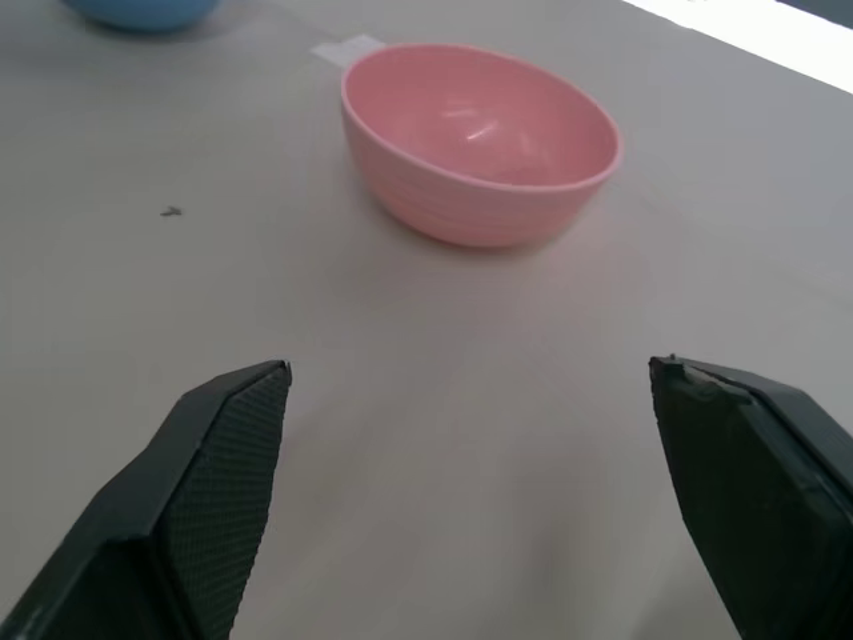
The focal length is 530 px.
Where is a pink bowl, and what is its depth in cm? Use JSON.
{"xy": [477, 147], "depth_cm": 29.1}
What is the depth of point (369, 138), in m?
0.21
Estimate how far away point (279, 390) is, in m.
0.10
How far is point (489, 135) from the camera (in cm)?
29.5
